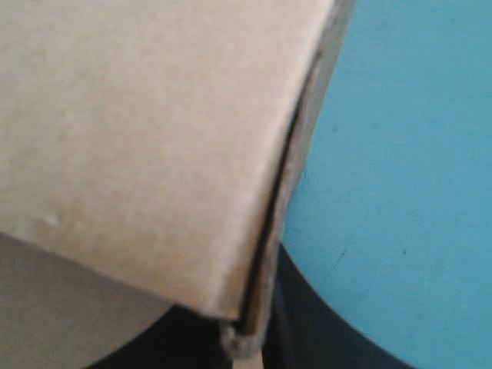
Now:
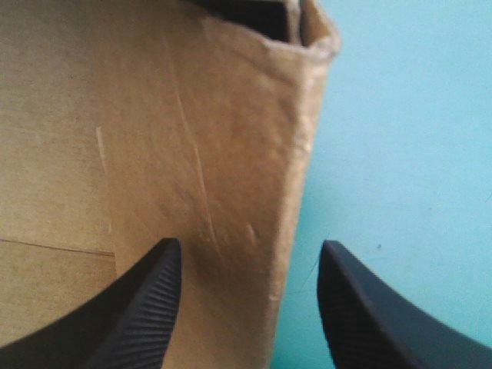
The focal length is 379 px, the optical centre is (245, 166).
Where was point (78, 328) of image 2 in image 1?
on the gripper
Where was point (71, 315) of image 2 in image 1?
on the gripper
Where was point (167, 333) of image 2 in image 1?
on the gripper
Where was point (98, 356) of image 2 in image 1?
on the gripper
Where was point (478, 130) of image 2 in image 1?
out of view
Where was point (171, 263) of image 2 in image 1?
on the gripper
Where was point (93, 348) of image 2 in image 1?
on the gripper
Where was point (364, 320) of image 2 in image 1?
on the gripper
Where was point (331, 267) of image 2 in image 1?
on the gripper
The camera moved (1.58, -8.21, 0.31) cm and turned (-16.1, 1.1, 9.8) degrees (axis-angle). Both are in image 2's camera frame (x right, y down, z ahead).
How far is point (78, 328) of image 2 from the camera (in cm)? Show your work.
Same point in image 1: it moves with the camera, so can't triangulate
Depth by eye ≈ 7.1 cm
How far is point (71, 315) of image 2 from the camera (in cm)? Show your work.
Same point in image 1: it moves with the camera, so can't triangulate
Depth by eye ≈ 7.6 cm
